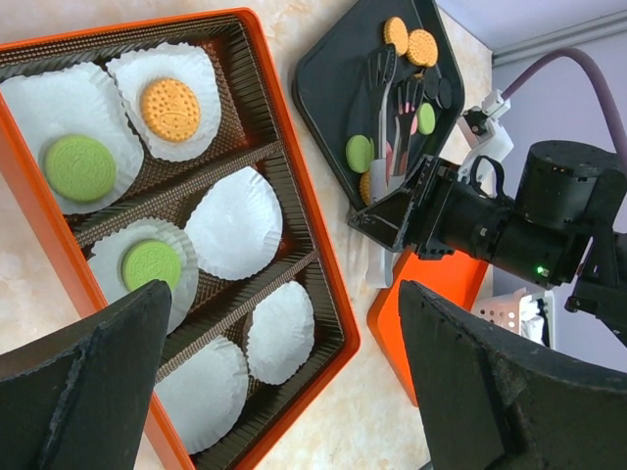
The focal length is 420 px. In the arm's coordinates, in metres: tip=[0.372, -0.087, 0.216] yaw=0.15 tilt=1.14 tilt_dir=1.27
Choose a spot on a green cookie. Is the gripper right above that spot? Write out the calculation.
Green cookie: at (80, 166)
Going straight down, the gripper lands at: (89, 280)
Error right in the picture ~ -0.013 m
Error up in the picture ~ 0.075 m
Picture right, in the arm's axes = (cos(yaw), sin(yaw)) = (cos(0.15), sin(0.15)) = (0.989, 0.149)
Picture up, in the arm's axes = (-sin(yaw), cos(yaw)) = (-0.149, 0.989)
Move = error right * picture right + error up * picture up = -0.013 * (0.989, 0.149) + 0.075 * (-0.149, 0.989) = (-0.024, 0.072) m
Target = tip + move = (0.372, -0.087) + (-0.024, 0.072) = (0.348, -0.015) m
Distance to move = sqrt((-0.024)**2 + 0.072**2) = 0.076 m
Lined up (within 0.02 m)? 0.076 >= 0.02, so no
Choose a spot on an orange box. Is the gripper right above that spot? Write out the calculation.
Orange box: at (267, 146)
Going straight down, the gripper lands at: (89, 280)
Error right in the picture ~ 0.123 m
Error up in the picture ~ 0.110 m
Picture right, in the arm's axes = (cos(yaw), sin(yaw)) = (cos(0.15), sin(0.15)) = (0.989, 0.149)
Picture up, in the arm's axes = (-sin(yaw), cos(yaw)) = (-0.149, 0.989)
Move = error right * picture right + error up * picture up = 0.123 * (0.989, 0.149) + 0.110 * (-0.149, 0.989) = (0.105, 0.127) m
Target = tip + move = (0.372, -0.087) + (0.105, 0.127) = (0.477, 0.040) m
Distance to move = sqrt(0.105**2 + 0.127**2) = 0.165 m
Lined up (within 0.02 m)? 0.165 >= 0.02, so no
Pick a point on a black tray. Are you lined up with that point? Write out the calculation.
Black tray: at (328, 78)
Going straight down, the gripper lands at: (89, 280)
Error right in the picture ~ 0.248 m
Error up in the picture ~ 0.222 m
Picture right, in the arm's axes = (cos(yaw), sin(yaw)) = (cos(0.15), sin(0.15)) = (0.989, 0.149)
Picture up, in the arm's axes = (-sin(yaw), cos(yaw)) = (-0.149, 0.989)
Move = error right * picture right + error up * picture up = 0.248 * (0.989, 0.149) + 0.222 * (-0.149, 0.989) = (0.212, 0.257) m
Target = tip + move = (0.372, -0.087) + (0.212, 0.257) = (0.584, 0.170) m
Distance to move = sqrt(0.212**2 + 0.257**2) = 0.333 m
Lined up (within 0.02 m)? 0.333 >= 0.02, so no
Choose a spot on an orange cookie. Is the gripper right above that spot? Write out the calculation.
Orange cookie: at (169, 108)
Going straight down, the gripper lands at: (89, 280)
Error right in the picture ~ 0.048 m
Error up in the picture ~ 0.129 m
Picture right, in the arm's axes = (cos(yaw), sin(yaw)) = (cos(0.15), sin(0.15)) = (0.989, 0.149)
Picture up, in the arm's axes = (-sin(yaw), cos(yaw)) = (-0.149, 0.989)
Move = error right * picture right + error up * picture up = 0.048 * (0.989, 0.149) + 0.129 * (-0.149, 0.989) = (0.028, 0.135) m
Target = tip + move = (0.372, -0.087) + (0.028, 0.135) = (0.400, 0.048) m
Distance to move = sqrt(0.028**2 + 0.135**2) = 0.138 m
Lined up (within 0.02 m)? 0.138 >= 0.02, so no
